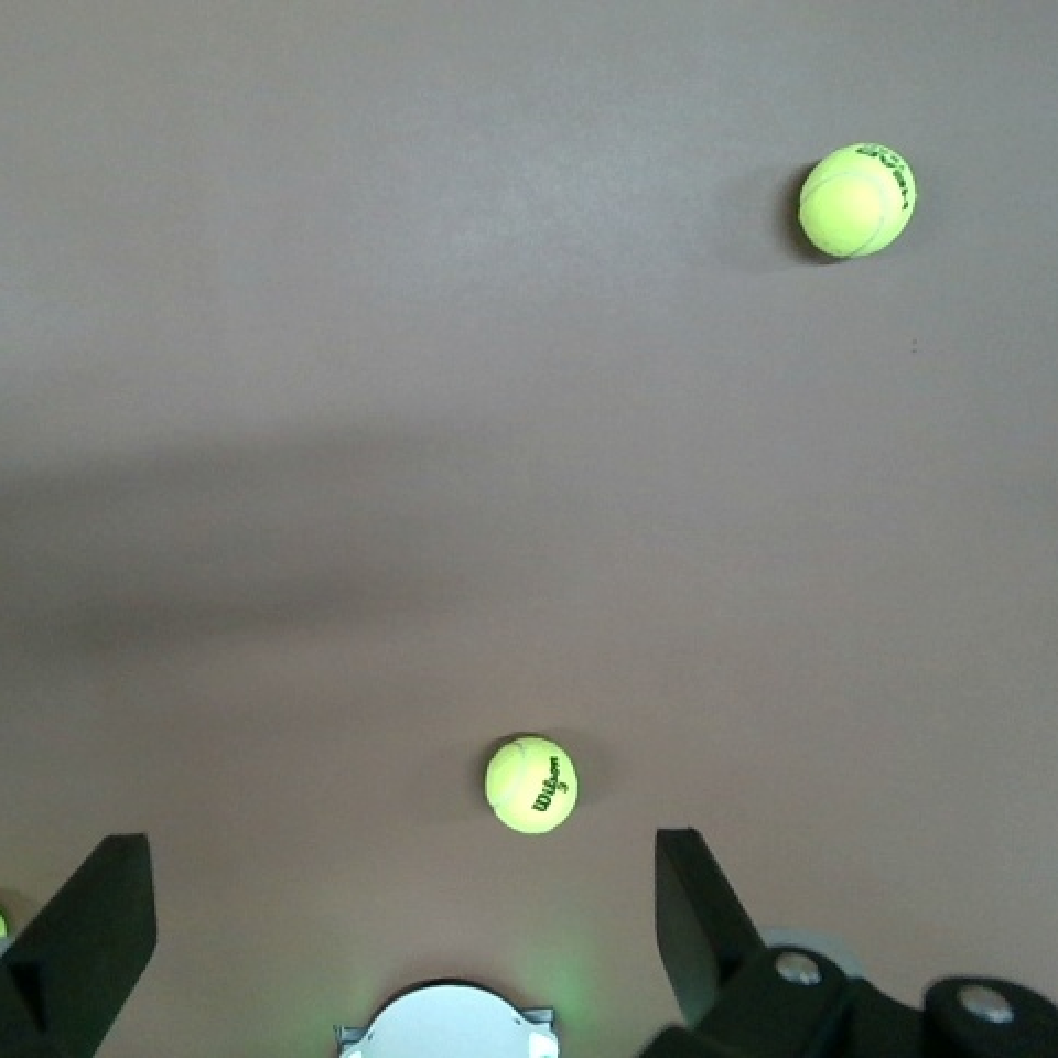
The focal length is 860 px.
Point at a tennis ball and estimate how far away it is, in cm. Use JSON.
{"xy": [860, 192], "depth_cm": 50.3}
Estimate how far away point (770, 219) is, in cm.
56.0
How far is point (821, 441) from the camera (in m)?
0.601
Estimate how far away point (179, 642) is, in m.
0.628
